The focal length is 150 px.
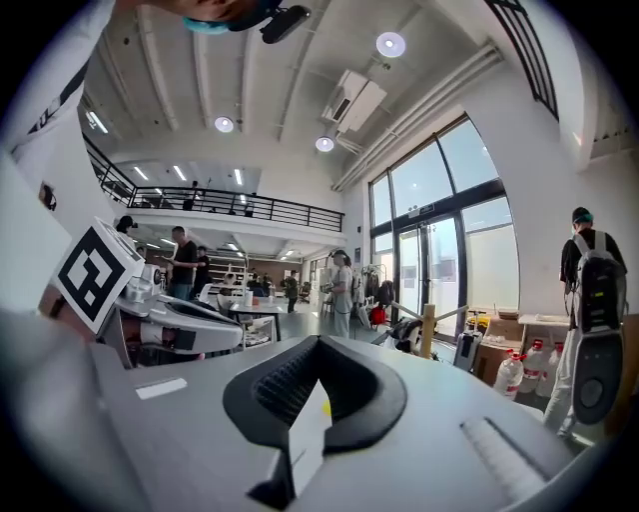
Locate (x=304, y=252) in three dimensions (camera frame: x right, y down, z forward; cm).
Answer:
(-66.4, -33.0, 631.1)

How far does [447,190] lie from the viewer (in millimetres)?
2331

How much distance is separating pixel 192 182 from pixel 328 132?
615.4 centimetres

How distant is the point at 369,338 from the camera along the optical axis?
2.80 meters

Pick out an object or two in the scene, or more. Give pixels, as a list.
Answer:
- backpack (597, 290)

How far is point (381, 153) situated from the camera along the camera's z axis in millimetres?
3687

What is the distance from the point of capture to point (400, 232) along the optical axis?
348.3cm

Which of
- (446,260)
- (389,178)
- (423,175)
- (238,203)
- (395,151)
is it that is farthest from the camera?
(238,203)

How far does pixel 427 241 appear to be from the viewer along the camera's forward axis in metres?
2.79

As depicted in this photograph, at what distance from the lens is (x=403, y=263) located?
11.003ft

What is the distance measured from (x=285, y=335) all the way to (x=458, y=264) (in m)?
3.57

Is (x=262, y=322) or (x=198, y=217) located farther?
(x=198, y=217)

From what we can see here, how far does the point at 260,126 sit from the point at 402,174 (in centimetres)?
489.3

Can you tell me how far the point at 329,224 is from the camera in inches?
216.24

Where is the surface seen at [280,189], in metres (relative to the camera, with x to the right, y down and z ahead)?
(-1.369, -2.442, 4.833)

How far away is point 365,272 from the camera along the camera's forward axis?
395.7 centimetres

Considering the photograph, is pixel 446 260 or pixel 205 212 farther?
pixel 205 212

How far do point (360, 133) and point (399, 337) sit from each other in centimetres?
564.2
